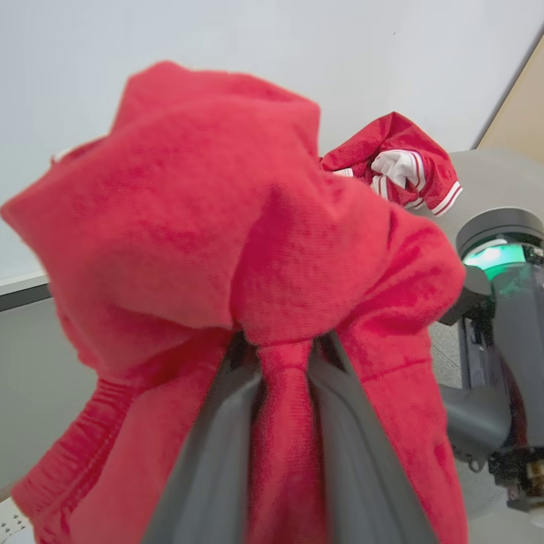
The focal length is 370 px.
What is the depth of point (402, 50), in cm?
91.4
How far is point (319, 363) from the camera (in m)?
0.084
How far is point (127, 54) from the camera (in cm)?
54.6
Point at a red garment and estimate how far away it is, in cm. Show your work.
Position in the image: (391, 156)
Opposite edges: (351, 137), (461, 188)
Apparent size = √((461 - 351)² + (188 - 137)²) = 121 px
Physical size ≈ 19.0 cm
Depth = focal length · physical size / apparent size = 370 · 19.0 / 121 = 58.1 cm
